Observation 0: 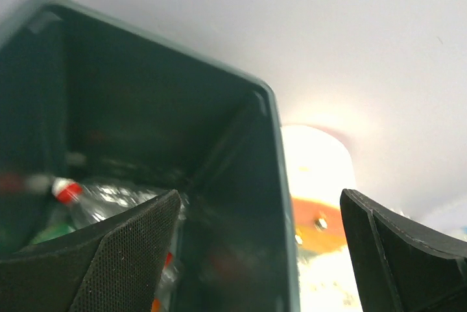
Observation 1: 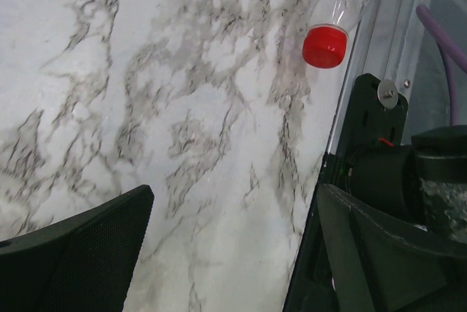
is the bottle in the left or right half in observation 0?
Left.
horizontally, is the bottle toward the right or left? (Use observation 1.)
Right.
